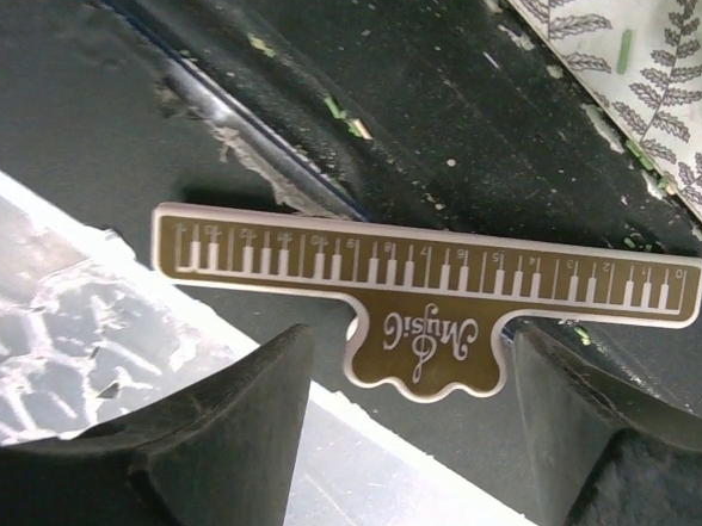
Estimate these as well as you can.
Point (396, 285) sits 14.1 cm from the camera.
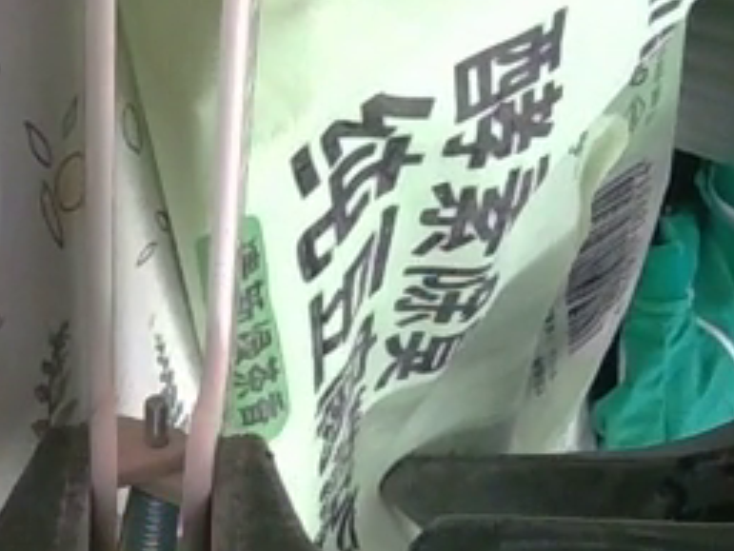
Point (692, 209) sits 72.1 cm from the camera.
